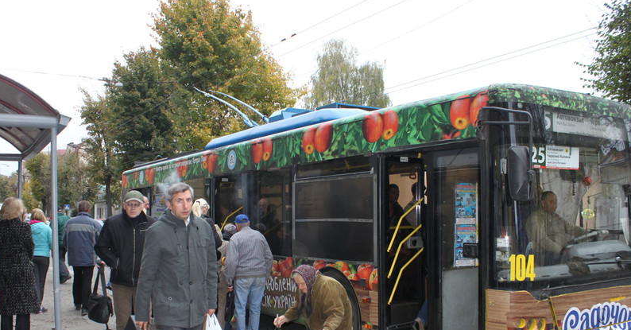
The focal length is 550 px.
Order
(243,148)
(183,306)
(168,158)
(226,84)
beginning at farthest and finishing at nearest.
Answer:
(226,84) → (168,158) → (243,148) → (183,306)

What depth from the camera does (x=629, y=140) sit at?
5.69 m

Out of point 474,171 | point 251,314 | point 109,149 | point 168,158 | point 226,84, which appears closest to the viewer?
point 474,171

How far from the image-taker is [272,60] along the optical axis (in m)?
25.6

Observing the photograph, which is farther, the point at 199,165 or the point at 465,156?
the point at 199,165

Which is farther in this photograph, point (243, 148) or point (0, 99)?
point (243, 148)

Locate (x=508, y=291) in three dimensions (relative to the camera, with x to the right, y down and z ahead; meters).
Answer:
(1.61, 1.06, 4.66)

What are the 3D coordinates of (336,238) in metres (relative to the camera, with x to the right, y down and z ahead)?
(0.26, 0.89, 6.74)

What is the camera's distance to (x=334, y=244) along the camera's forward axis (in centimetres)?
678

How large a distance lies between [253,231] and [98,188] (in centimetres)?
4643

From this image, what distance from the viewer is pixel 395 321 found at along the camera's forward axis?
6255 millimetres

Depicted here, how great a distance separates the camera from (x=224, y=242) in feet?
24.8

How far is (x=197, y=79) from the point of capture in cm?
2384

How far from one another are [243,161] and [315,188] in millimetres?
2175

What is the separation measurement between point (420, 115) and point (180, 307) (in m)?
3.00

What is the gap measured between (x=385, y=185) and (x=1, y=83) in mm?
4060

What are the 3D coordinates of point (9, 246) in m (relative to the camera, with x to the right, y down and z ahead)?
(-3.30, 0.88, 5.85)

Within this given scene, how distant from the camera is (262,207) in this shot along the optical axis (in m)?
8.44

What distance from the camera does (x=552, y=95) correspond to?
5.14 meters

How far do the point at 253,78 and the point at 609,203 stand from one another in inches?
775

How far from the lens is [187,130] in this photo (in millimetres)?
23382

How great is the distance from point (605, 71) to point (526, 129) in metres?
11.9

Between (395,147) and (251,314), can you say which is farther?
(251,314)
